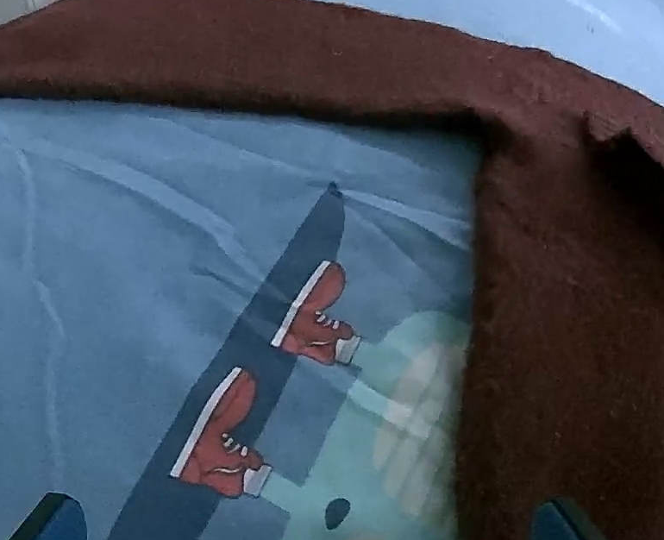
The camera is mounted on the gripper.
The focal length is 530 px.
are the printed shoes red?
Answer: Yes, the printed shoes are red with white soles.
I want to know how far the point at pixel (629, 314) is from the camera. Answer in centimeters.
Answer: 21.5
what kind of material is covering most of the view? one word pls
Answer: Fabric
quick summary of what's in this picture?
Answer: A wrinkled blue cloth printed with a pale green figure in red shoes, partly covered by a dark reddish-brown fabric, with gripper tips at the bottom corners.
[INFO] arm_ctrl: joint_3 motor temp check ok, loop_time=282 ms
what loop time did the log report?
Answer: 282 ms
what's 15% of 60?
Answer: It's 9
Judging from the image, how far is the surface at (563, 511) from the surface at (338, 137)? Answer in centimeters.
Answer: 21.3
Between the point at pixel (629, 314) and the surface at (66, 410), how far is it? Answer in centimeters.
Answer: 23.6
